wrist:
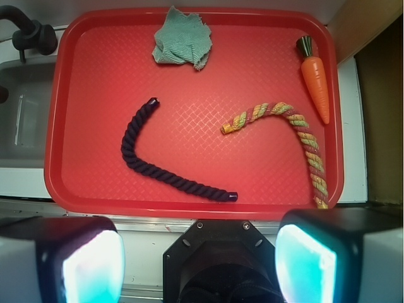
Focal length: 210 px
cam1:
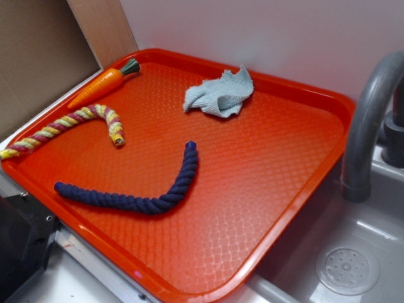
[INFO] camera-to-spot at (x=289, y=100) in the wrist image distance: 30 cm
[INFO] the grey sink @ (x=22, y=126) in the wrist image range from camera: 32 cm
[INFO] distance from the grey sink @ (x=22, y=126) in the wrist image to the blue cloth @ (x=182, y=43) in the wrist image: 29 cm
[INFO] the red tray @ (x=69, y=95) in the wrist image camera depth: 31 cm
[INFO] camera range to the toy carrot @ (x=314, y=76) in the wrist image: 28 cm
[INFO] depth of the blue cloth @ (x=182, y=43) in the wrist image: 30 cm
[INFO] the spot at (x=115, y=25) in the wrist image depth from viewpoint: 32 cm
